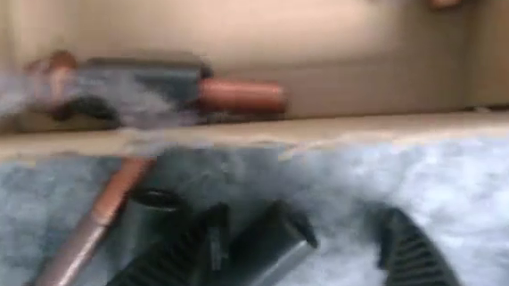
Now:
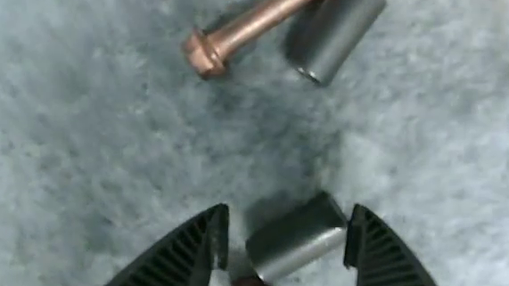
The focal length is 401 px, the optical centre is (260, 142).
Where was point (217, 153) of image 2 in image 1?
out of view
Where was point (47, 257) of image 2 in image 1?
out of view
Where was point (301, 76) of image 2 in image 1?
out of view
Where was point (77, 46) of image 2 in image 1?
out of view
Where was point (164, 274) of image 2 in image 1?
on the gripper
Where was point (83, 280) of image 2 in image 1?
out of view
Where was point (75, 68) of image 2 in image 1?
out of view
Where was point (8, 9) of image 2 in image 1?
out of view
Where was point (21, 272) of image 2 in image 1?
out of view
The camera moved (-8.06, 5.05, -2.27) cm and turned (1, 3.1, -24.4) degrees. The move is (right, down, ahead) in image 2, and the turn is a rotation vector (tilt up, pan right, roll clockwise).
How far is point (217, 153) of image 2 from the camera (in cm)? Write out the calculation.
Match in image 1: out of view, so can't triangulate
Estimated depth ≈ 14.8 cm
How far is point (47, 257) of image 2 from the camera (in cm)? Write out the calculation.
Match in image 1: out of view, so can't triangulate
Estimated depth ≈ 15.9 cm
